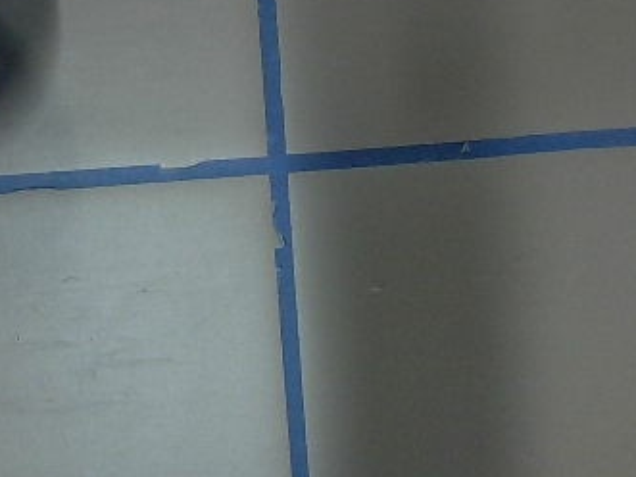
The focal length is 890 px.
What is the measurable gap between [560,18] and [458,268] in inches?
5.71

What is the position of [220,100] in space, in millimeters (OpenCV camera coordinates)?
(-53, -74, 475)

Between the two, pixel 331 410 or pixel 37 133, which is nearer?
pixel 37 133

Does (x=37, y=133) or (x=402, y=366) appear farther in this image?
(x=402, y=366)

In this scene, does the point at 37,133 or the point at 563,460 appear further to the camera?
the point at 563,460

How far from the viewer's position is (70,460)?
0.511 metres

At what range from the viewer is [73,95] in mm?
471

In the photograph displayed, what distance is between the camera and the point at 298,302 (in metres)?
0.498

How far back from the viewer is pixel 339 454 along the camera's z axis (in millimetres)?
516

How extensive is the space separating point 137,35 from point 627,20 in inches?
10.28

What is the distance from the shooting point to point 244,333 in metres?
0.501

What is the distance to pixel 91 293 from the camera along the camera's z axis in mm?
493

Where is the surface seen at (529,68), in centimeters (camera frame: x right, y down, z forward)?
(11.3, -9.1, 47.7)

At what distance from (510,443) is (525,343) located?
0.059m

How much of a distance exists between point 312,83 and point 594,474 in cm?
27.5

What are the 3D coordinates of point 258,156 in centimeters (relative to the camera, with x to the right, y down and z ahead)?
(-3.2, -4.4, 48.2)

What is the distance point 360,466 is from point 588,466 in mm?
131

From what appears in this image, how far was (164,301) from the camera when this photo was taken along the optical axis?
0.495 meters

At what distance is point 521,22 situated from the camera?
472mm

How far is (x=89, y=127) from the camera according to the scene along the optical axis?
1.558 feet

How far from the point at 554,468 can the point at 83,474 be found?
269 mm
